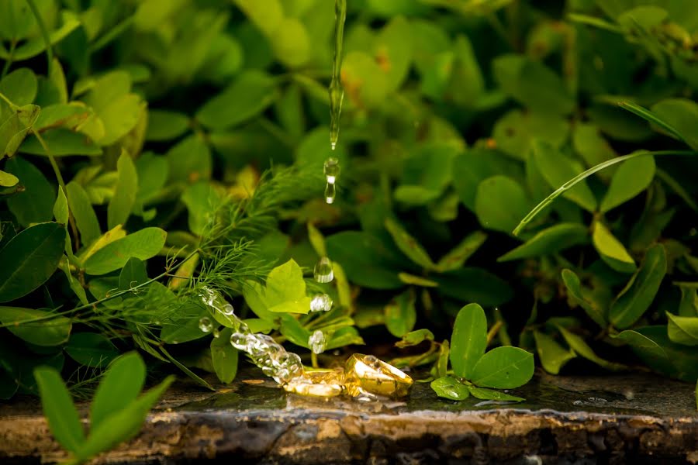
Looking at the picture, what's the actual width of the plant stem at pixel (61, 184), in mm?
~2 millimetres
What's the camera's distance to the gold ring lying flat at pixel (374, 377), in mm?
~326 millimetres
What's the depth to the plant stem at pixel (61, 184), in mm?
~331 millimetres
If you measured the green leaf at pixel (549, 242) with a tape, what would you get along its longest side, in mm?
~32 millimetres
